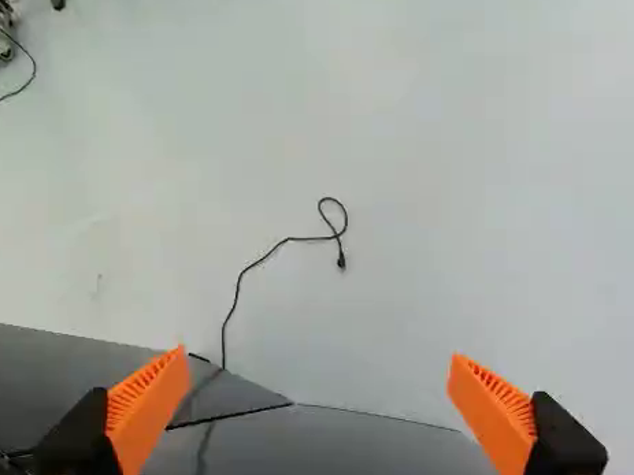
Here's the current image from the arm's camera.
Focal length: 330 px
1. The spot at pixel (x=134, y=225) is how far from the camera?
The spot at pixel (x=134, y=225) sits about 137 cm away.
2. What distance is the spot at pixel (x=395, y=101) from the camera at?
Around 136 cm.
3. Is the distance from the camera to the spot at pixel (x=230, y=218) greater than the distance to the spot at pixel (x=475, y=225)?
yes
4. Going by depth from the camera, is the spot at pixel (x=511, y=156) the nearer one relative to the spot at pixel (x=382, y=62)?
yes
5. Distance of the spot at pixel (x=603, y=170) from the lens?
Its depth is about 107 cm.
